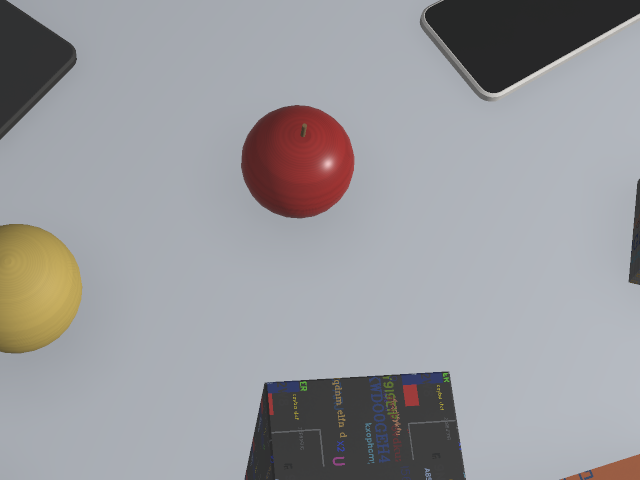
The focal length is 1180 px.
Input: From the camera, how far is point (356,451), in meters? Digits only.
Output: 0.419
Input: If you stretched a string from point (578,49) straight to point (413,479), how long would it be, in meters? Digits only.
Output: 0.410
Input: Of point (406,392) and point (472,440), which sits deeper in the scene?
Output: point (472,440)
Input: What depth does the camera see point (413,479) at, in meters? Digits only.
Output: 0.417
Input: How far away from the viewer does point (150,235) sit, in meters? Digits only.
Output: 0.668
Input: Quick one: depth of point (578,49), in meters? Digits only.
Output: 0.748
